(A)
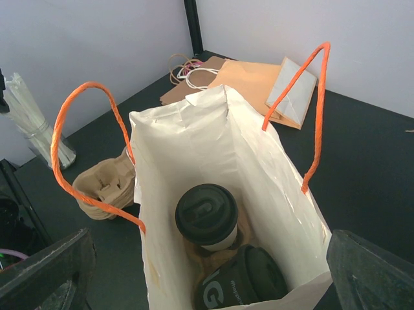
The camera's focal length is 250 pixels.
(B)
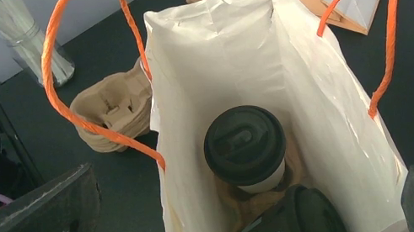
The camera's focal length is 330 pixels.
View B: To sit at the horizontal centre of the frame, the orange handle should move left.
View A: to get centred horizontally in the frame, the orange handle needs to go left.
